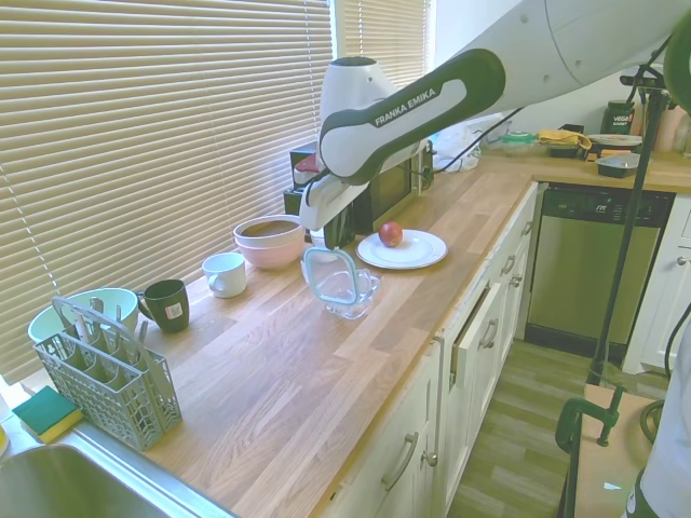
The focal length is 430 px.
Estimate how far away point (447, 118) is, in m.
0.46
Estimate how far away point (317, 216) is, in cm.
68.6
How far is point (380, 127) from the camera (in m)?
0.50
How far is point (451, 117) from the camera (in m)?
0.46
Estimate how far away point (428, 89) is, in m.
0.46
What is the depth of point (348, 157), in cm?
53.8
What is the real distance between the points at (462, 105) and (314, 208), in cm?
30.1
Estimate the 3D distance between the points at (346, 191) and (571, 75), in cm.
40.1
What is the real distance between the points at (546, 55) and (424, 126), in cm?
13.3
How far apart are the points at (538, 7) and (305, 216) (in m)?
0.42
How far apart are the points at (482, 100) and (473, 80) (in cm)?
2.2
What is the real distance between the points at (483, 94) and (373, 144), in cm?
13.9
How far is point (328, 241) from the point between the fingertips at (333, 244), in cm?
1.6
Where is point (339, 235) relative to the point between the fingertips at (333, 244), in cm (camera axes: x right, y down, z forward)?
1.3, -1.6, -1.7
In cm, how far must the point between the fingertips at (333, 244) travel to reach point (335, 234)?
4.1
